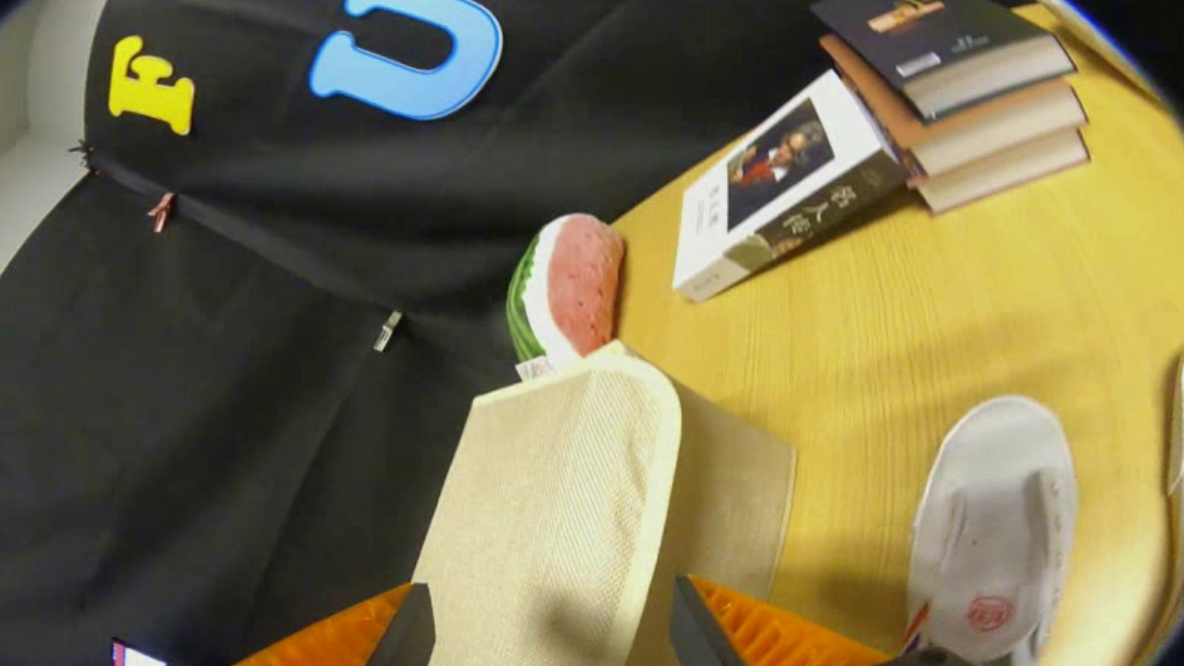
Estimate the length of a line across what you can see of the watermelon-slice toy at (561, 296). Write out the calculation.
Real span ≈ 13.5 cm
Edge pixels: (510, 292), (618, 301)
Span in pixels = sqrt((618 - 510)^2 + (301 - 292)^2) = 108 px
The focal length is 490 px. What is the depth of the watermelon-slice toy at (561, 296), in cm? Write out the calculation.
Depth = focal length * real span / span in pixels = 490 * 13.5 / 108 = 61.2 cm
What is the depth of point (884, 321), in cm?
28.8
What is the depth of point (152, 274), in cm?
85.8
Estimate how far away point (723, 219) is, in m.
0.421
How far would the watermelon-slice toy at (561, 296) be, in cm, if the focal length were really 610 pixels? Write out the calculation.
Depth = focal length * real span / span in pixels = 610 * 13.5 / 108 = 76.2 cm
